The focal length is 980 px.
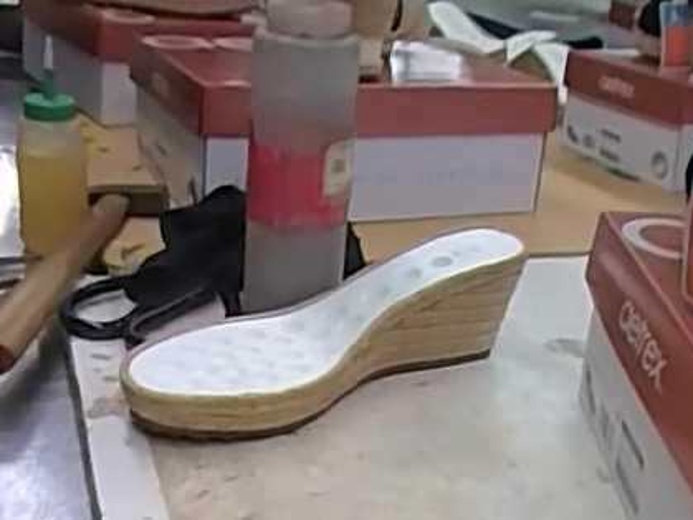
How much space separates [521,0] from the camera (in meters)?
2.099

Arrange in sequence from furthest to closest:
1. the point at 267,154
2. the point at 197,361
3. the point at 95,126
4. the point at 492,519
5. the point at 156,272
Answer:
the point at 95,126, the point at 156,272, the point at 267,154, the point at 197,361, the point at 492,519

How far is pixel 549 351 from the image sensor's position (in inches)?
23.03

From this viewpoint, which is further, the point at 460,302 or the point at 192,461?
the point at 460,302

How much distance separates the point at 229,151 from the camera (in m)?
0.733

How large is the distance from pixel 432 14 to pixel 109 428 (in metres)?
1.043

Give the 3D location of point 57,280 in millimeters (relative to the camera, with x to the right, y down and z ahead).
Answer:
(-166, 12, 567)

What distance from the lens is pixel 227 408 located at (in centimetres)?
45.3

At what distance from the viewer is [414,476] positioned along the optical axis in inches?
17.82

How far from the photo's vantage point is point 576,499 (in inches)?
17.52

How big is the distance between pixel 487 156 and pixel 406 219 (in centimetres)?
8.4

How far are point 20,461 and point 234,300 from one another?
7.19 inches

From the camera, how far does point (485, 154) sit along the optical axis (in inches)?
31.48

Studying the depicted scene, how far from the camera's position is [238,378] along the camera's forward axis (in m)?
0.477

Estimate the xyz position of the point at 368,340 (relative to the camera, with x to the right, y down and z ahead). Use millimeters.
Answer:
(11, 42, 512)

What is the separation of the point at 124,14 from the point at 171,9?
54 mm

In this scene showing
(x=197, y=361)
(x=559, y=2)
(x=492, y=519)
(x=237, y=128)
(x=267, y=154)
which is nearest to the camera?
(x=492, y=519)

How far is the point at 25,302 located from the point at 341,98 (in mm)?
209

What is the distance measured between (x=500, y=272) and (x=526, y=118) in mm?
295

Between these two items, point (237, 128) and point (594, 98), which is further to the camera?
point (594, 98)

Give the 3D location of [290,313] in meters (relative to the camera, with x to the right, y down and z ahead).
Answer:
(-0.031, 0.030, 0.546)

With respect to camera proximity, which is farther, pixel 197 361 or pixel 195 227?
pixel 195 227

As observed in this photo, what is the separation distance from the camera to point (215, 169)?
0.756 metres
